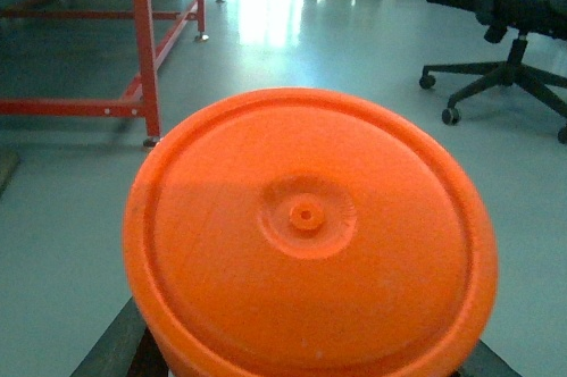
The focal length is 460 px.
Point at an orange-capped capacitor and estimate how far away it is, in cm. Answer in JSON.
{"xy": [307, 256], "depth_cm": 6.1}
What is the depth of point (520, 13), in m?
1.496
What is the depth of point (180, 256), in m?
0.061
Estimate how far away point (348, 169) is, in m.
0.062
